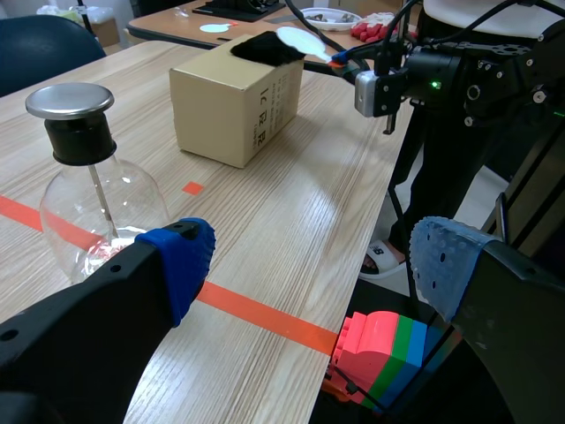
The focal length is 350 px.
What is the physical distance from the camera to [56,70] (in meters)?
0.608

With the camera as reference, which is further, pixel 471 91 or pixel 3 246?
pixel 471 91

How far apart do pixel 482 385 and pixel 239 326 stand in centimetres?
17.2

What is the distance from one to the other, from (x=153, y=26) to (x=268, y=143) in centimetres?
59.0

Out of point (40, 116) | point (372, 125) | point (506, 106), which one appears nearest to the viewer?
point (40, 116)

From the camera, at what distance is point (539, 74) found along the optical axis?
30.7 centimetres

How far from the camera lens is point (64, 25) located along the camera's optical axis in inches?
24.90

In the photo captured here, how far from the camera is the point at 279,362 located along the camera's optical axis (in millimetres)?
258

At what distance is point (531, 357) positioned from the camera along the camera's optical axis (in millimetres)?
77

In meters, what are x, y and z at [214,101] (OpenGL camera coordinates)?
(-0.077, 0.130, -0.381)

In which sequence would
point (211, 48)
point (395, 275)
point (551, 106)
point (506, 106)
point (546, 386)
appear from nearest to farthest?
point (546, 386)
point (551, 106)
point (506, 106)
point (211, 48)
point (395, 275)

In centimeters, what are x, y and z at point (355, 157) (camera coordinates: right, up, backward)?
(9.5, 8.3, -46.9)

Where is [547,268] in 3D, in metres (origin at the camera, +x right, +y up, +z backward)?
(0.089, -0.017, -0.116)

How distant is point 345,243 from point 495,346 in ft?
0.868

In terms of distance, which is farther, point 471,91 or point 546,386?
point 471,91

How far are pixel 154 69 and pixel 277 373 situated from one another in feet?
1.986

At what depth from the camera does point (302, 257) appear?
1.097 feet

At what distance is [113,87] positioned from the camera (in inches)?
22.67

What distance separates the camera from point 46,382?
0.063 m

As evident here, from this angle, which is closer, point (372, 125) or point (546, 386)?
point (546, 386)

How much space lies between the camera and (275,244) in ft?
1.131

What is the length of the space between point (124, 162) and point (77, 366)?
0.227 metres

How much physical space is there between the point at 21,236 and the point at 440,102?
0.448 m
